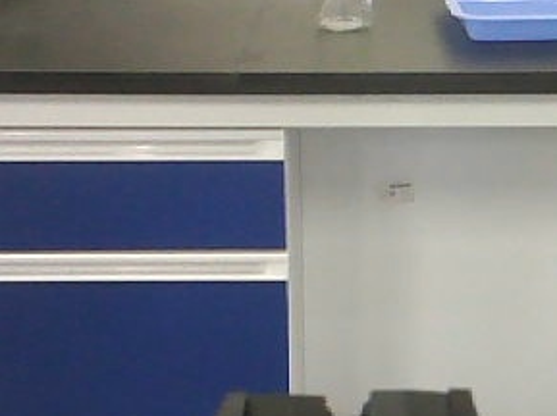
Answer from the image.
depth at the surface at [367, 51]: 102.9cm
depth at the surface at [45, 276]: 108.3cm
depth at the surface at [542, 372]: 149.3cm
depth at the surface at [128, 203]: 104.9cm
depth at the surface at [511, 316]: 146.0cm
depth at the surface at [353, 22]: 113.1cm
